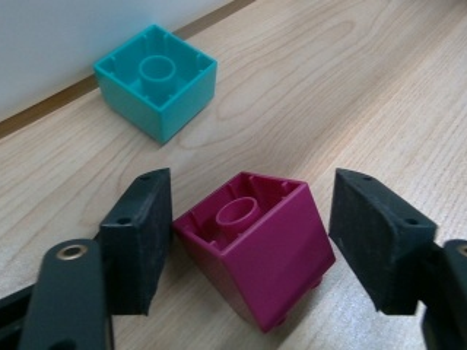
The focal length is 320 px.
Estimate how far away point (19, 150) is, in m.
0.117
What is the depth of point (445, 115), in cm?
14.9
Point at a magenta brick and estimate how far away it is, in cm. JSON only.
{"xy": [256, 244], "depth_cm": 8.0}
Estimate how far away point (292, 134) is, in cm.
13.4
